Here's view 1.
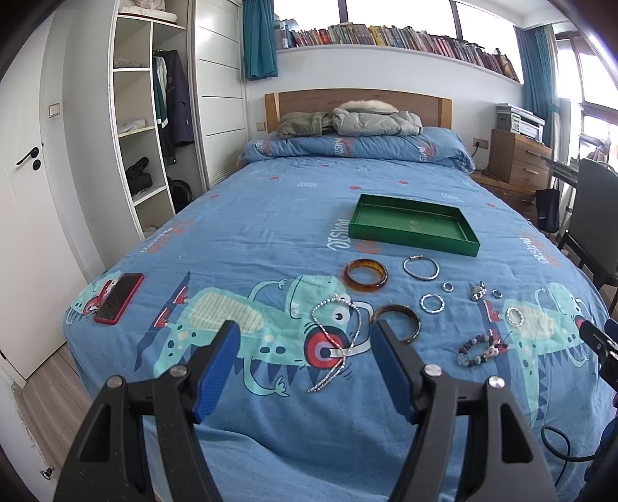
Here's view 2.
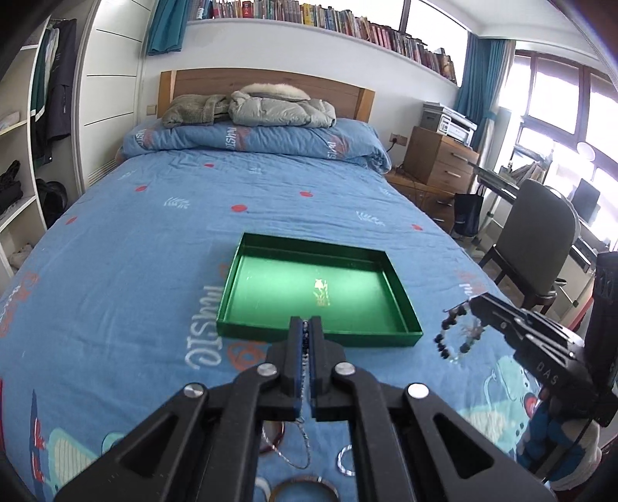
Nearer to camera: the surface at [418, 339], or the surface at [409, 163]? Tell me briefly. It's the surface at [418, 339].
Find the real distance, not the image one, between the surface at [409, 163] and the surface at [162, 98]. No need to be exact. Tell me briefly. Just about 2031 mm.
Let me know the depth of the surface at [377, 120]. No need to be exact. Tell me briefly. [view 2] Roughly 1607 mm from the viewpoint.
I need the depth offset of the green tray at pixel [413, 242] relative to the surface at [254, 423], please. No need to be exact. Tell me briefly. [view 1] Around 235 mm deeper.
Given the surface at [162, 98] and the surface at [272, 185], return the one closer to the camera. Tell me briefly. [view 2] The surface at [272, 185].
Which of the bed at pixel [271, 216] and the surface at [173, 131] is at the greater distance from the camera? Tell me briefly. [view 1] The farther one is the surface at [173, 131].
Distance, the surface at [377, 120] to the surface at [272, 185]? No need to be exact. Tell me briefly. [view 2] roughly 1383 mm
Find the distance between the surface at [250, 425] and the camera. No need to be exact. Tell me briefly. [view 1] Roughly 226 mm.
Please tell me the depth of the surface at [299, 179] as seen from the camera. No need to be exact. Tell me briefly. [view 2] It's 872 mm away.
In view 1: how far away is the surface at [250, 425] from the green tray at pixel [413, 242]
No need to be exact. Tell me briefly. It comes to 442 mm.
